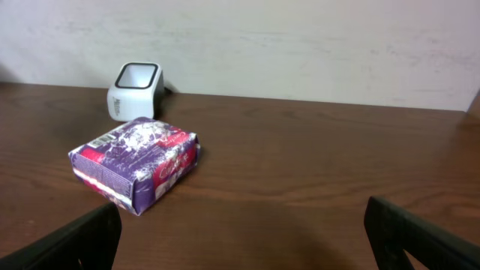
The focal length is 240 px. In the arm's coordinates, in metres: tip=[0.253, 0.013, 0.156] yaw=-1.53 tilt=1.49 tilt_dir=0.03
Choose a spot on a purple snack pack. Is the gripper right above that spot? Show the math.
Purple snack pack: at (130, 164)
Going straight down, the gripper lands: below the image
Offset right in the image ≈ -0.121 m
Offset up in the image ≈ 0.162 m
Image right, in the arm's axes = (cos(yaw), sin(yaw)) = (cos(-1.53), sin(-1.53)) = (0.041, -0.999)
Image up, in the arm's axes = (-sin(yaw), cos(yaw)) = (0.999, 0.041)
Move = offset right * image right + offset up * image up = -0.121 * (0.041, -0.999) + 0.162 * (0.999, 0.041) = (0.157, 0.128) m
New position = tip + move = (0.253, 0.013) + (0.157, 0.128) = (0.410, 0.141) m
Length of the move = sqrt(0.157^2 + 0.128^2) = 0.203 m
Lined up (within 0.02 m)? 0.203 >= 0.02, so no
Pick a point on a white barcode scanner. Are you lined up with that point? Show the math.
White barcode scanner: at (136, 93)
Going straight down, the gripper lands: below the image
Offset right in the image ≈ -0.187 m
Offset up in the image ≈ 0.364 m
Image right, in the arm's axes = (cos(yaw), sin(yaw)) = (cos(-1.53), sin(-1.53)) = (0.041, -0.999)
Image up, in the arm's axes = (-sin(yaw), cos(yaw)) = (0.999, 0.041)
Move = offset right * image right + offset up * image up = -0.187 * (0.041, -0.999) + 0.364 * (0.999, 0.041) = (0.356, 0.202) m
New position = tip + move = (0.253, 0.013) + (0.356, 0.202) = (0.609, 0.215) m
Length of the move = sqrt(0.356^2 + 0.202^2) = 0.409 m
Lined up (within 0.02 m)? 0.409 >= 0.02, so no
